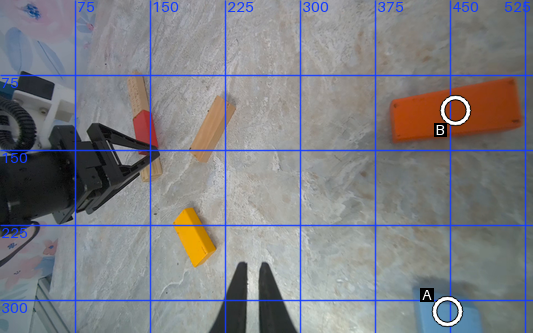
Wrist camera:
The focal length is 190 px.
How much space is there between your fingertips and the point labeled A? 13.2 centimeters from the fingertips.
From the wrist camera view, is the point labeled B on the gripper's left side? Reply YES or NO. NO
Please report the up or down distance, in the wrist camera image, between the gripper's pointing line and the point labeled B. Offset is 6.3 centimeters up.
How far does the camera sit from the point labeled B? 12.7 centimeters or so.
